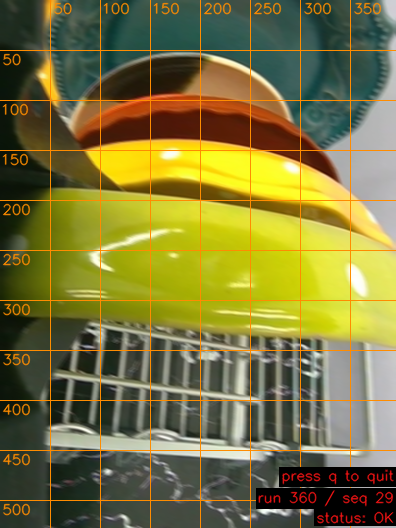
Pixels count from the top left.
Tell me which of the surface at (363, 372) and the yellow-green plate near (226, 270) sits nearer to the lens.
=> the yellow-green plate near (226, 270)
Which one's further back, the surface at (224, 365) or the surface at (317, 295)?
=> the surface at (224, 365)
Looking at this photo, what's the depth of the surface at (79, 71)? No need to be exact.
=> about 26 cm
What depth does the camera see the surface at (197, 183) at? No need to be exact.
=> about 15 cm
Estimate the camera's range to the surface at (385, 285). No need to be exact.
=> about 9 cm
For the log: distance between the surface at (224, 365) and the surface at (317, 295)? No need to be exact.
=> about 47 cm
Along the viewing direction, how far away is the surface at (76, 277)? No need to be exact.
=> about 8 cm
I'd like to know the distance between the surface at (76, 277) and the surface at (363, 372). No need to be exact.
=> about 52 cm
